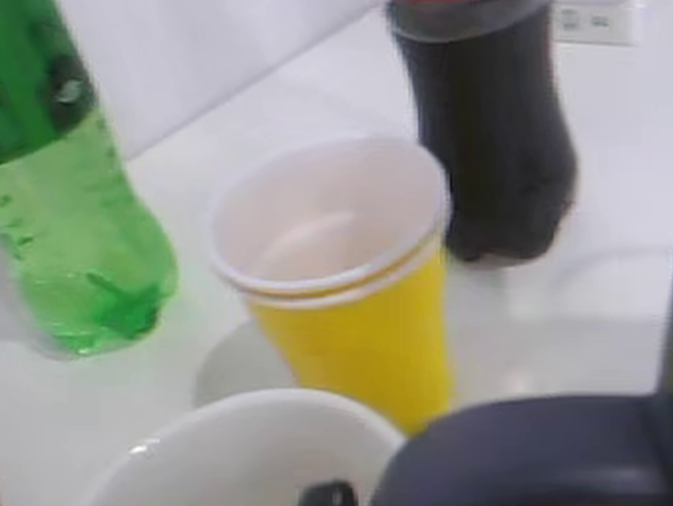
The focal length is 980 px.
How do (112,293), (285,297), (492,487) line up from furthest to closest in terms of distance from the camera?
(112,293)
(285,297)
(492,487)

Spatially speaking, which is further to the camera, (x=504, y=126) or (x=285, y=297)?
(x=504, y=126)

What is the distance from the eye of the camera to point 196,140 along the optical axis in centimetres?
50.5

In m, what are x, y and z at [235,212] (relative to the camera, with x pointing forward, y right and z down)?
(0.297, -0.030, -0.012)

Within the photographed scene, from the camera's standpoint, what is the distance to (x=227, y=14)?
20.27 inches

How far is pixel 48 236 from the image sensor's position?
355 mm

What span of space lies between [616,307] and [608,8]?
0.637 ft

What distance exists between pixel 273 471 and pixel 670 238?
0.645 ft

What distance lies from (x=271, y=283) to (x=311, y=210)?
0.058 meters

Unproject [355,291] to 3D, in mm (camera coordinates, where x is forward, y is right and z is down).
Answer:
(261, 5, 10)

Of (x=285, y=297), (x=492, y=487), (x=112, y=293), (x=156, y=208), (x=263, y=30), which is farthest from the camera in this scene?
(x=263, y=30)

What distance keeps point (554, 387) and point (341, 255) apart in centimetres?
8.2

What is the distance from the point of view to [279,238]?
30.6 cm

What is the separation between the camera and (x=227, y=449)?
230mm

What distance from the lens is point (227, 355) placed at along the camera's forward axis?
1.209 feet

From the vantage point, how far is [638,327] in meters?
0.328

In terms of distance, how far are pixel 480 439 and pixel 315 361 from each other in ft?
0.622

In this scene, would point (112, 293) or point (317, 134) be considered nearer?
point (112, 293)

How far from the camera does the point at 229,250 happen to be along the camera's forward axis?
28.4 centimetres

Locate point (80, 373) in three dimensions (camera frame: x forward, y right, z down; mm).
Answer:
(381, -99, 47)

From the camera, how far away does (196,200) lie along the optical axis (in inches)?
18.17

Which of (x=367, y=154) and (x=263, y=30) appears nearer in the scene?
(x=367, y=154)
